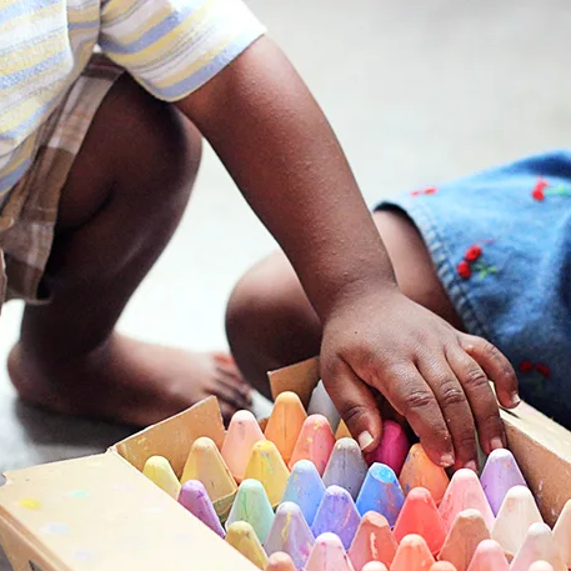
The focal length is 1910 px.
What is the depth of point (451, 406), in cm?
90.9
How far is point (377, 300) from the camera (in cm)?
96.3
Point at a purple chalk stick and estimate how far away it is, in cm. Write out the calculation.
Pixel: (500, 477)
Edges: (494, 514), (505, 449)
Size in the image = √((505 − 494)² + (514 − 449)²) = 66 px
Physical size ≈ 3.0 cm
Depth = focal length × physical size / size in the image = 1910 × 3.0 / 66 = 86.8 cm
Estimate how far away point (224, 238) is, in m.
1.335
